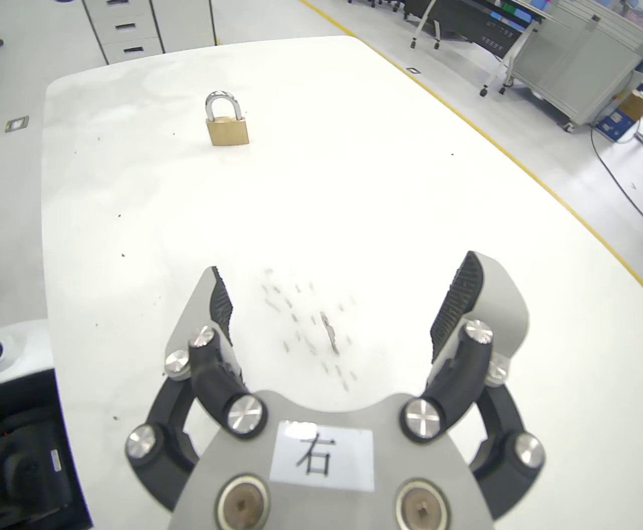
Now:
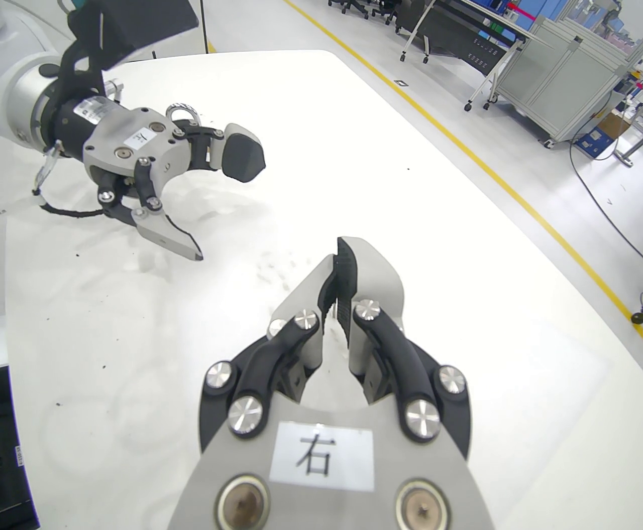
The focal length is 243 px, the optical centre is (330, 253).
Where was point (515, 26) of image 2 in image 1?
[530, 6]
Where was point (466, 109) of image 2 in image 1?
[482, 95]
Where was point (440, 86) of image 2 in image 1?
[453, 71]
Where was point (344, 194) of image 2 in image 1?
[390, 182]
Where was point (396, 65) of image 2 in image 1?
[407, 52]
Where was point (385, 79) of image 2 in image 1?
[397, 67]
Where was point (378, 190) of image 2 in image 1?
[424, 177]
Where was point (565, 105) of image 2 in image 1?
[584, 87]
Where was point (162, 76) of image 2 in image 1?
[187, 67]
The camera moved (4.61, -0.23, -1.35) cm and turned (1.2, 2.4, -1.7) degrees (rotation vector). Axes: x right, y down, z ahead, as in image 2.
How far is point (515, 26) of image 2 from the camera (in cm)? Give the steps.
Same point in image 1: (530, 6)
Lens distortion: too large to triangulate
Estimated depth ≈ 189.9 cm
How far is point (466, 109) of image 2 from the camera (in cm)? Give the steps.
Same point in image 1: (482, 95)
Lens distortion: small
Corrected for the turn = (482, 95) rotated by (-1.2, -2.4, 1.7) degrees = (471, 110)
Disparity in x = 471 - 466 = 5 px, too small to triangulate
Estimated depth ≈ 230.4 cm
